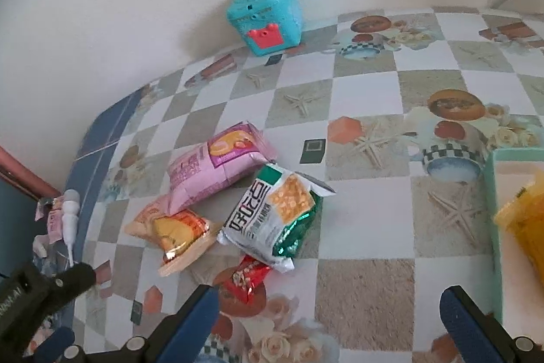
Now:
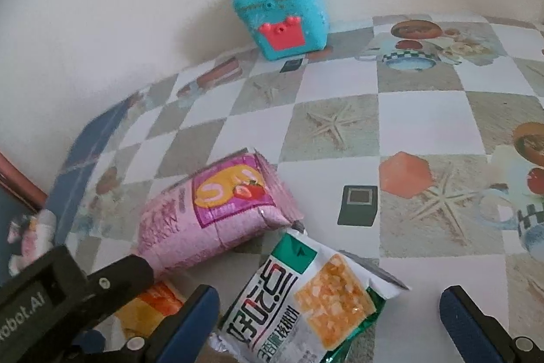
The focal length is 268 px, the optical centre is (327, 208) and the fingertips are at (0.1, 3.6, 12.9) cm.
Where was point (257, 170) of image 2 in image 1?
[249, 133]
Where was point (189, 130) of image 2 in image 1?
[198, 112]
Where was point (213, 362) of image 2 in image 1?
[219, 261]
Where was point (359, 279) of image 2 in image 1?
[305, 185]
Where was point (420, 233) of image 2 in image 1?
[351, 165]
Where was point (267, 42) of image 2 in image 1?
[254, 43]
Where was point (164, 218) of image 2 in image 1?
[190, 165]
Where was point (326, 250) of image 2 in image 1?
[287, 171]
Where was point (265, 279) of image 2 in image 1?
[252, 191]
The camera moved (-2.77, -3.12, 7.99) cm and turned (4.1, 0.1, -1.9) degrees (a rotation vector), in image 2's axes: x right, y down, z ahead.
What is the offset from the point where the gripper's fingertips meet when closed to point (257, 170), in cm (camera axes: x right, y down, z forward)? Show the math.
Same point in image 1: (249, 133)
Lens distortion: too large to triangulate
Depth by eye ≈ 14.3 cm
Right of the camera = (x - centre x) · depth / focal length = (257 - 327) · 14.3 / 268 = -3.7 cm
Down from the camera = (y - centre y) · depth / focal length = (170 - 208) · 14.3 / 268 = -2.0 cm
Offset = (right, down, depth) - fingertips = (-3.7, -2.0, 14.3) - (0.1, 3.6, 12.9) = (-3.8, -5.6, 1.4) cm
Is that point where the fingertips would close? no
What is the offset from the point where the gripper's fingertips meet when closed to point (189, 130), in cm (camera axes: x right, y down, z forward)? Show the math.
Same point in image 1: (198, 112)
Lens distortion: too large to triangulate
Depth by eye ≈ 22.9 cm
Right of the camera ≈ -13.6 cm
Down from the camera ≈ -7.7 cm
Offset = (right, down, depth) - fingertips = (-13.6, -7.7, 22.9) - (0.1, 3.6, 12.9) = (-13.7, -11.3, 10.0) cm
Is that point where the fingertips would close? no
